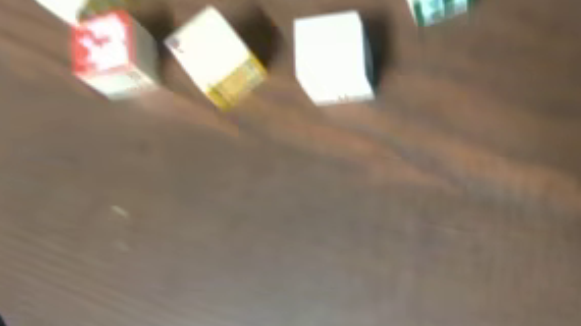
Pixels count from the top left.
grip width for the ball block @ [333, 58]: 3.3 centimeters.
